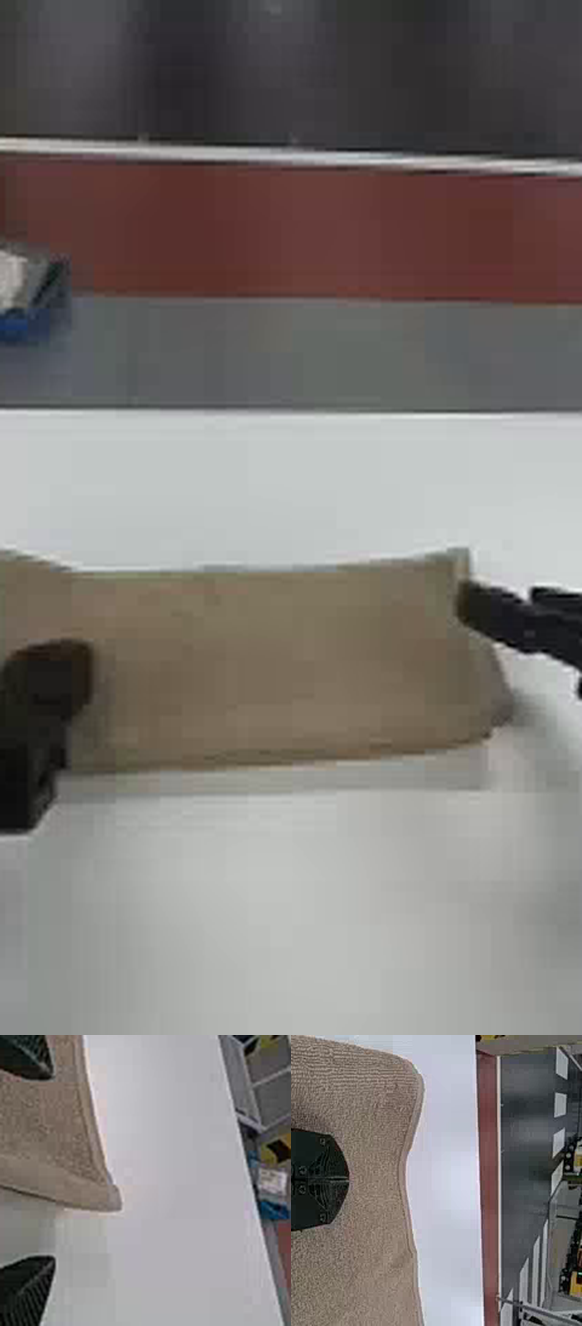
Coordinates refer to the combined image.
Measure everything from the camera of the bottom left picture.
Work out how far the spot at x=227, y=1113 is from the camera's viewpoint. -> About 49.0 centimeters
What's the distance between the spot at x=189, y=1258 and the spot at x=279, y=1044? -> About 221.2 centimeters
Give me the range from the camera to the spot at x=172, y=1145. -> About 40.5 centimeters
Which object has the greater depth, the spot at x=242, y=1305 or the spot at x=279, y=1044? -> The spot at x=279, y=1044
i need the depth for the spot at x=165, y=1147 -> About 39.9 centimeters
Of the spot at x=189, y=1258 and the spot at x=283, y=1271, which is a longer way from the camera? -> The spot at x=283, y=1271
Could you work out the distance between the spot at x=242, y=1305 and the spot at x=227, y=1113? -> About 20.6 centimeters
